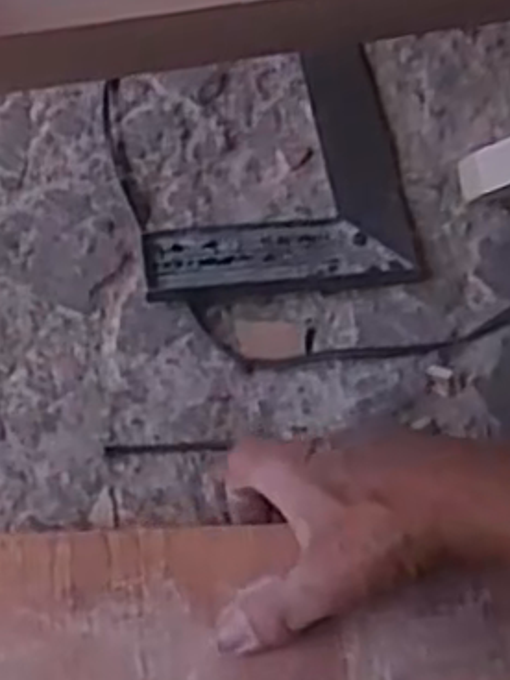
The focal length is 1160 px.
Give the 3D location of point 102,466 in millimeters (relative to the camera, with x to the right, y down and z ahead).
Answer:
(-79, 66, 599)

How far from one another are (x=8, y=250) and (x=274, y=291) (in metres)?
0.15

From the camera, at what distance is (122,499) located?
1.948 feet

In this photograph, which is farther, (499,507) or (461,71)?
(461,71)

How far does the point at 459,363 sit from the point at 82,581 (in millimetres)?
252

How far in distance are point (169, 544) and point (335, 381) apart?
0.16 meters

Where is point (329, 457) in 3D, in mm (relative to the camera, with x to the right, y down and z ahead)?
(31, 49, 488)

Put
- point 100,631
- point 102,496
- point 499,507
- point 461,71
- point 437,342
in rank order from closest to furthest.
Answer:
point 499,507 < point 100,631 < point 102,496 < point 437,342 < point 461,71

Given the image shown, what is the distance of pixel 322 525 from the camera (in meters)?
0.47

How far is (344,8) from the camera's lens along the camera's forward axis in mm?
377

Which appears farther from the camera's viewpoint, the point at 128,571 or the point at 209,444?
the point at 209,444

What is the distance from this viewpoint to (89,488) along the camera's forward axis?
593 millimetres

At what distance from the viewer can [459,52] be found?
750mm

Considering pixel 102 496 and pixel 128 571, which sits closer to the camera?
pixel 128 571

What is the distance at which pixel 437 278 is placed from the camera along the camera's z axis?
2.205ft

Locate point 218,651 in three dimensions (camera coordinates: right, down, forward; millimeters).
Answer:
(-16, 134, 497)

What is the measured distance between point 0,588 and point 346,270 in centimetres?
26.8

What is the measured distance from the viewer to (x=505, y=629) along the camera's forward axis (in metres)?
0.52

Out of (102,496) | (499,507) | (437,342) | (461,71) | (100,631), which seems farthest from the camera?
(461,71)

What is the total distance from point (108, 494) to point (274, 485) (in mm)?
123

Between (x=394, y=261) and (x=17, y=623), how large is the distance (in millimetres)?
297

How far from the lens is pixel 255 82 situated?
73.0 cm

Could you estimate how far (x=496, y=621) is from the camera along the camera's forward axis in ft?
1.69
